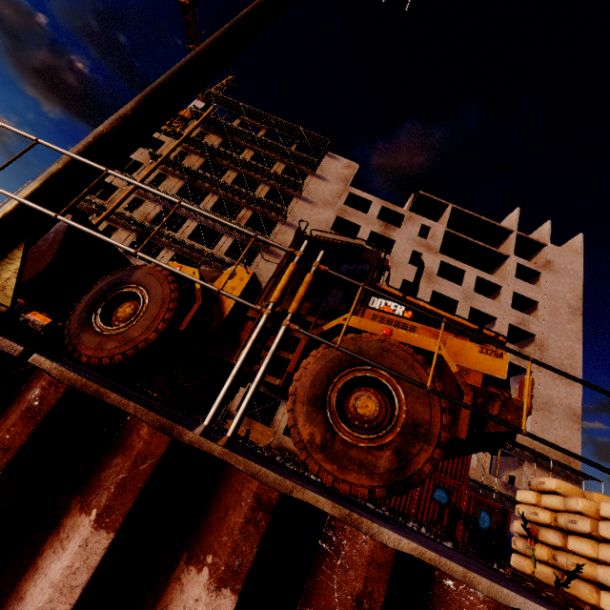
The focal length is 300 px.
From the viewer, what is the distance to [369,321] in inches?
171

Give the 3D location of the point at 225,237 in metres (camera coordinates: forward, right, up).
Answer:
(30.14, -7.86, 6.64)

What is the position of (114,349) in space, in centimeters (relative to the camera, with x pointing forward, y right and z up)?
(451, -281, -66)

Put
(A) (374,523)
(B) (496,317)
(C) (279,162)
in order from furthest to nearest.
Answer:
(C) (279,162), (B) (496,317), (A) (374,523)

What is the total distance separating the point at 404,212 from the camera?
34.6m

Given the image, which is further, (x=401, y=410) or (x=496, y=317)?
(x=496, y=317)

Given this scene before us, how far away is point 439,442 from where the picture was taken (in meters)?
3.28

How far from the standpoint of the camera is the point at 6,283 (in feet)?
7.63

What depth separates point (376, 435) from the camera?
3.39 m

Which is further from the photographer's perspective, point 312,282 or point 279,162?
point 279,162

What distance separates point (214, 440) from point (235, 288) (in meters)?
4.22

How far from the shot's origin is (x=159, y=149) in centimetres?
3400

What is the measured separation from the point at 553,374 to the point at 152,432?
1433 inches

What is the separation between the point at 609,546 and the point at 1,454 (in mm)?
5051

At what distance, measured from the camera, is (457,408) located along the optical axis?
156 inches

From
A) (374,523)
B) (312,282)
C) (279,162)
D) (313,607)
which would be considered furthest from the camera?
(279,162)

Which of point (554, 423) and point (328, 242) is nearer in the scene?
point (328, 242)

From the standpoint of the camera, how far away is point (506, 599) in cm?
141

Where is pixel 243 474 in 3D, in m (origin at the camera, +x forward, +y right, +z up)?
(1.30, -0.26, -0.72)

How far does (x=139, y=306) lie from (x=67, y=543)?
4.46 metres

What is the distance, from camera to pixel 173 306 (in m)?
4.82

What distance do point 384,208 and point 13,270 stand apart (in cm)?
3601

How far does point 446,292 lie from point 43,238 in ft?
103
